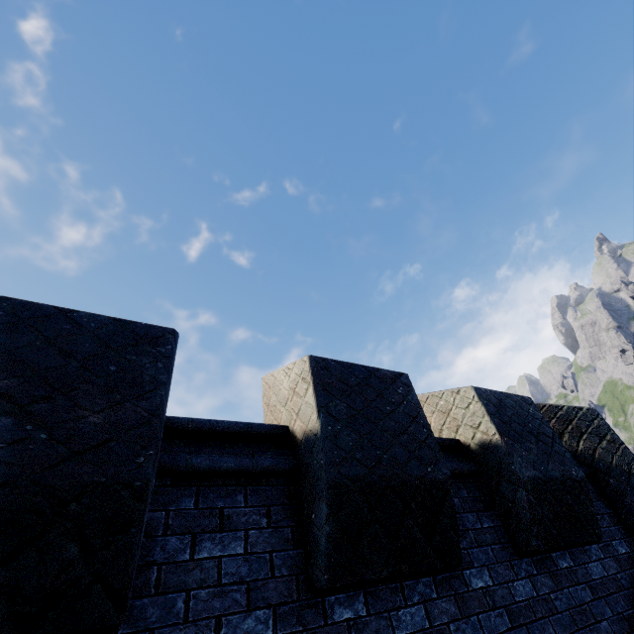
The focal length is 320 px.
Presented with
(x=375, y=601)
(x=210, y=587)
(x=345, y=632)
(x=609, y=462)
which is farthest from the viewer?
(x=609, y=462)

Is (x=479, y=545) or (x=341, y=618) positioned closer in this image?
(x=341, y=618)

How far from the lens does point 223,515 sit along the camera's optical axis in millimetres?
2340

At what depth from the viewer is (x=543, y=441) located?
163 inches

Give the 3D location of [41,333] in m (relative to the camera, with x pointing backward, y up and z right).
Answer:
(-2.09, -0.11, -1.82)

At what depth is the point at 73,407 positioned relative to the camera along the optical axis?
1.89 meters

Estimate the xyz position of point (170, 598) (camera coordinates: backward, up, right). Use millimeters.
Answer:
(-1921, -1708, -885)

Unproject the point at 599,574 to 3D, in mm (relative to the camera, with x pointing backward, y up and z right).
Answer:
(-3758, -3047, 3353)

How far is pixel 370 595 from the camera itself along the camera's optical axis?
8.03 ft

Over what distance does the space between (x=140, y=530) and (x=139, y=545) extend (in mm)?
73

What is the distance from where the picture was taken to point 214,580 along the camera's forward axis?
2.07 metres

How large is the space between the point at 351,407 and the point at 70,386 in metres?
2.13

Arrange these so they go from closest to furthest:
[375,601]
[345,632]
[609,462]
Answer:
[345,632], [375,601], [609,462]

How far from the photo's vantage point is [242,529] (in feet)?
7.67

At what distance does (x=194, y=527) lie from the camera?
221cm

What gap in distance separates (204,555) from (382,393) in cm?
201

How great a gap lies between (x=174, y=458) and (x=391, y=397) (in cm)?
208

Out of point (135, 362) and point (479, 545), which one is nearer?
point (135, 362)

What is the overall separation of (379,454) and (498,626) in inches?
72.3

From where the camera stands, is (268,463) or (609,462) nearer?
(268,463)

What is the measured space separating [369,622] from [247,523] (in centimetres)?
114

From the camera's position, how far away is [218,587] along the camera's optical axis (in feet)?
6.75

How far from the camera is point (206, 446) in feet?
8.70
